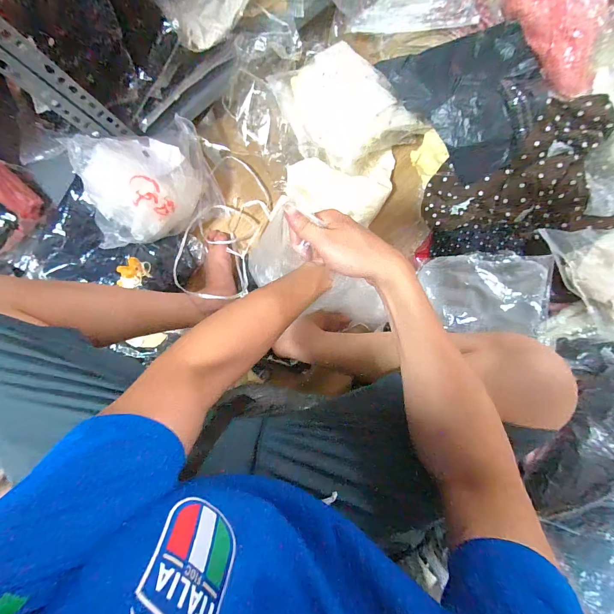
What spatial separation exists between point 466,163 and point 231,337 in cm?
53.9

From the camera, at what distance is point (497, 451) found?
0.28m

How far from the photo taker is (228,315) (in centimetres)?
33.9

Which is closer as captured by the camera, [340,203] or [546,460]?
[546,460]

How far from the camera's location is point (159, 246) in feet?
2.19

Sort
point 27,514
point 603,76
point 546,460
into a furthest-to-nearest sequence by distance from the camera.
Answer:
point 603,76 → point 546,460 → point 27,514

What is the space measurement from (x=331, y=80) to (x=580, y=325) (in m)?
0.64

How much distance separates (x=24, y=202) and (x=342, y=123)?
0.66 metres

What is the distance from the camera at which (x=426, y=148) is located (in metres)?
0.64

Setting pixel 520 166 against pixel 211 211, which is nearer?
pixel 520 166

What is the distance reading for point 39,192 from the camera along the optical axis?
2.087 ft

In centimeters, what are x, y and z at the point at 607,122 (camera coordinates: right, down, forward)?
(51.3, -31.5, 51.6)

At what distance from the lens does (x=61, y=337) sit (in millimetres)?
397

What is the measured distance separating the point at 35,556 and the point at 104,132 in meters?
0.63

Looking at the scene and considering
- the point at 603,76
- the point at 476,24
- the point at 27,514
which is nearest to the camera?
the point at 27,514

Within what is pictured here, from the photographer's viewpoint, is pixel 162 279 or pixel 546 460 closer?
pixel 546 460

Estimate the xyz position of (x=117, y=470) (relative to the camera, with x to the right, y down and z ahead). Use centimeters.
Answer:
(-13.0, 11.2, 20.7)

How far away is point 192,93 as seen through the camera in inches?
24.41

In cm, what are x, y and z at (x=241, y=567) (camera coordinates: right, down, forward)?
(-4.7, 18.7, 21.7)

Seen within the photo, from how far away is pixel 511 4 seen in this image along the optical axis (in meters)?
0.54

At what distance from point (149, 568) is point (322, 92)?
0.76 meters

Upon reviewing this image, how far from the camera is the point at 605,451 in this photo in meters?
0.37

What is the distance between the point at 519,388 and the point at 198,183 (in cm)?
64.7
